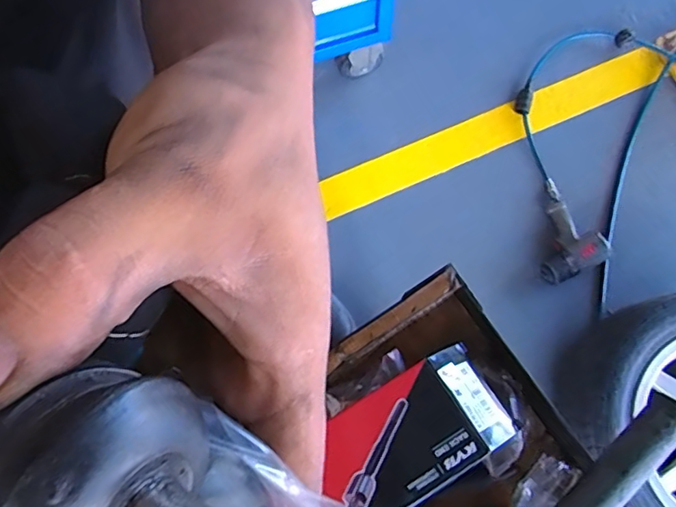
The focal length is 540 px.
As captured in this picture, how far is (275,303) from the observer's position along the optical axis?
0.434ft

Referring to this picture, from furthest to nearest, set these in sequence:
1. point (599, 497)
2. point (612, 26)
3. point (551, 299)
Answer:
1. point (612, 26)
2. point (551, 299)
3. point (599, 497)

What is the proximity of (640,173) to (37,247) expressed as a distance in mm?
1467

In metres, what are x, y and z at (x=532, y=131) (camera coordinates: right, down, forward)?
(0.483, -0.303, 1.341)

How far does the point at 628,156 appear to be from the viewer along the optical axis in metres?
1.338

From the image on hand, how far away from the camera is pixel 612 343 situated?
1.059 metres

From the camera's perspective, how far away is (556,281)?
48.33 inches

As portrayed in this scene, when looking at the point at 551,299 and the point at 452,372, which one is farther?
the point at 551,299

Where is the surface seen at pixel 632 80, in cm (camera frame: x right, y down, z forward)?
(74.1, -43.4, 135.1)

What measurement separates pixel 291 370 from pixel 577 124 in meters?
1.397

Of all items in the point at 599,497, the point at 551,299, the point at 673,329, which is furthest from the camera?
the point at 551,299

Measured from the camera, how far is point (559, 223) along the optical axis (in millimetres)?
1267

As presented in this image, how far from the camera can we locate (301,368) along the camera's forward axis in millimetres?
137

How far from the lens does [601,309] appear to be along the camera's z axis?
123.3 cm

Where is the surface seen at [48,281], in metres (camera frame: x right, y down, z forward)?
(-0.049, 0.005, 0.093)

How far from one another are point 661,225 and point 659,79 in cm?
37.7

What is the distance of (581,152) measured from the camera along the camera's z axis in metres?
1.327

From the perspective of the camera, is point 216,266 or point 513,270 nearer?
point 216,266

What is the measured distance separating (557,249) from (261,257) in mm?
1237

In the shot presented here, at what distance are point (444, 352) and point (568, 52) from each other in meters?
1.217

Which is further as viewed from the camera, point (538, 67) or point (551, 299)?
point (538, 67)

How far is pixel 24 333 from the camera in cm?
9.4

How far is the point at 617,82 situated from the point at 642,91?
64 millimetres
